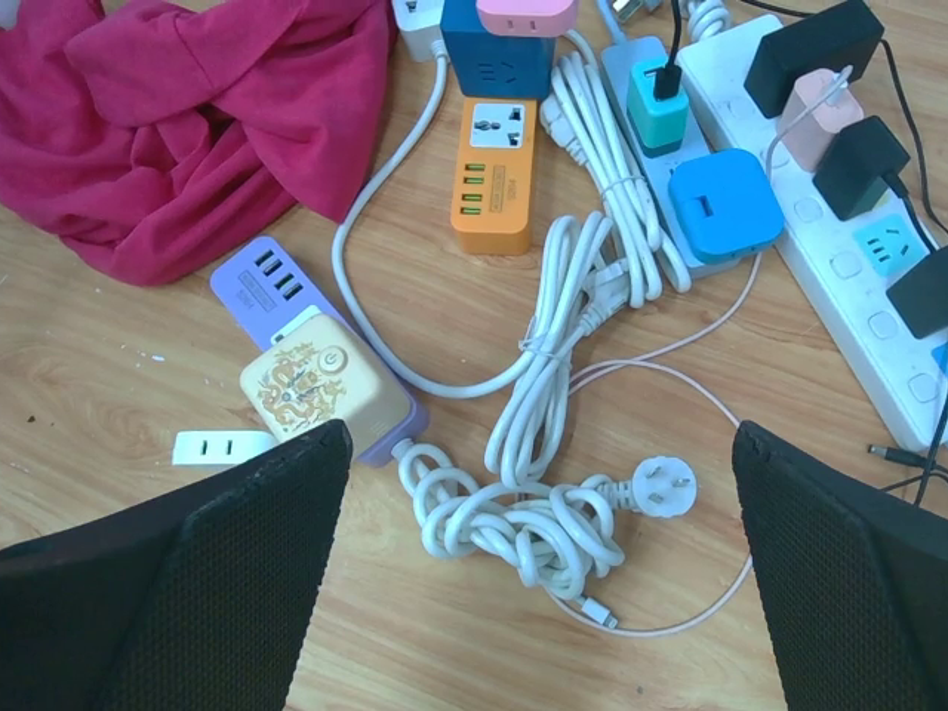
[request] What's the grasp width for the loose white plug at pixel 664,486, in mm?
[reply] 41 millimetres.
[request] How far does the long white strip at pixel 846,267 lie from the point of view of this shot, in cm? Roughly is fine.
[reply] 38 centimetres.
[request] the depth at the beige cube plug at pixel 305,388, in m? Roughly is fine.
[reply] 0.31 metres.
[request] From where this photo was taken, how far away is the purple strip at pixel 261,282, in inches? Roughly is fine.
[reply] 15 inches.
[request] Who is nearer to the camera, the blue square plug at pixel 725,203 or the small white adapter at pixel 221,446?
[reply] The small white adapter.
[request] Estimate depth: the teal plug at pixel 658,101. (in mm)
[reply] 370 millimetres.
